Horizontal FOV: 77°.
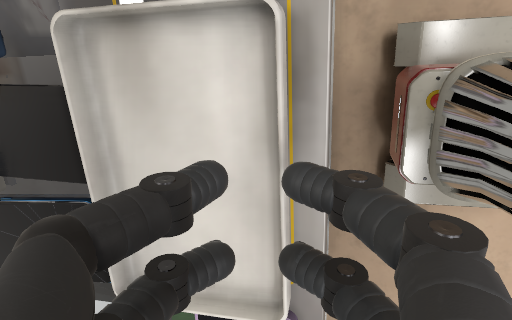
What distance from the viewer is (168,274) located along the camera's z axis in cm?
11.7

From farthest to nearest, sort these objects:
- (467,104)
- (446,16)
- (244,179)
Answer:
1. (446,16)
2. (467,104)
3. (244,179)

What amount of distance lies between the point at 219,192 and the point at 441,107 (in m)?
0.733

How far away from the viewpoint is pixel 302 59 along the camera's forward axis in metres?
0.176

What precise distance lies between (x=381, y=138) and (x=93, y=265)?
40.58 inches

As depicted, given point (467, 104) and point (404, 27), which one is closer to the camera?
point (467, 104)

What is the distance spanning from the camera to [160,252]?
0.242m

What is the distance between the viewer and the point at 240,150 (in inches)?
7.86

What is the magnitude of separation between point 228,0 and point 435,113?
702 mm

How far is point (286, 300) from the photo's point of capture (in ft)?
0.679

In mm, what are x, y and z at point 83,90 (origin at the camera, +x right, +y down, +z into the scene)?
(-108, -43, 203)

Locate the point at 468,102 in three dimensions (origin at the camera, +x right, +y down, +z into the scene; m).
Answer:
(0.440, -0.119, 0.673)

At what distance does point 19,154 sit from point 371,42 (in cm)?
91.4

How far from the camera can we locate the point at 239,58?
0.181m

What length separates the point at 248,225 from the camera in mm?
217

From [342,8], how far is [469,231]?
96.9 cm

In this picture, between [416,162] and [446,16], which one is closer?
[416,162]

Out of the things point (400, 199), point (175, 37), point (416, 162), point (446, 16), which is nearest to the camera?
point (400, 199)

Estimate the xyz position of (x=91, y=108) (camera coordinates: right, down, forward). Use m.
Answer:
(-0.106, -0.033, 0.209)

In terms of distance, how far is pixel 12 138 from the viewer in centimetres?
23.9

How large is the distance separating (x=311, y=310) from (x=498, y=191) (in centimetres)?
56.1

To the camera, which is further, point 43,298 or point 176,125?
point 176,125

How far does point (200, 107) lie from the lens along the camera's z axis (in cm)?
19.6
